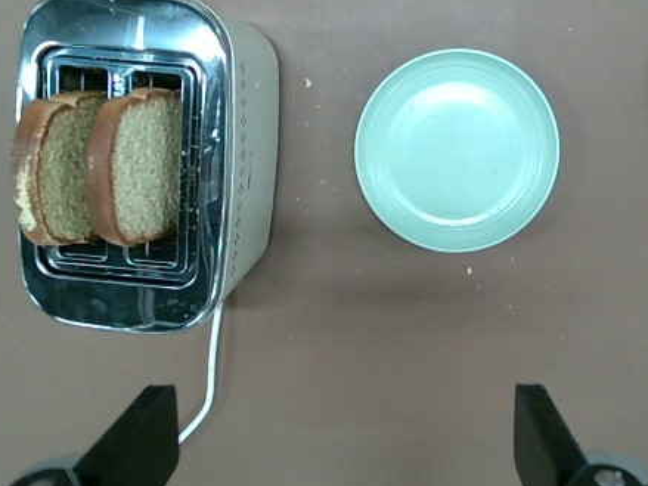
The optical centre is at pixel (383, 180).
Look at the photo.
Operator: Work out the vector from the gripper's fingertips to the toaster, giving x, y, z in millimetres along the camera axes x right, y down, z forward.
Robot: (-171, -160, 225)
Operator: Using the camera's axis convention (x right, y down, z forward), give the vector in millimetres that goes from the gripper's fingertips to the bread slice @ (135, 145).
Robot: (-154, -85, 213)
